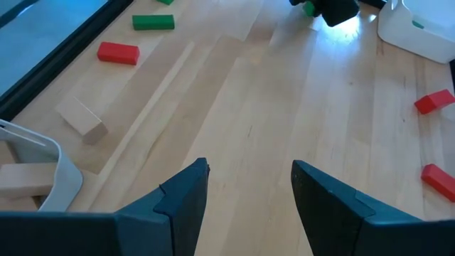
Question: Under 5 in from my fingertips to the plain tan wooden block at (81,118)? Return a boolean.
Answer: False

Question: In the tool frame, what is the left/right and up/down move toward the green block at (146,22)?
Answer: 16.8 cm left, 10.0 cm up.

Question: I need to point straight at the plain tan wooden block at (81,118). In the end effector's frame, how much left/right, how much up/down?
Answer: 20.9 cm left, 3.4 cm down.

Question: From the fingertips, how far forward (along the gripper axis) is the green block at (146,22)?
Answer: 37.5 cm.

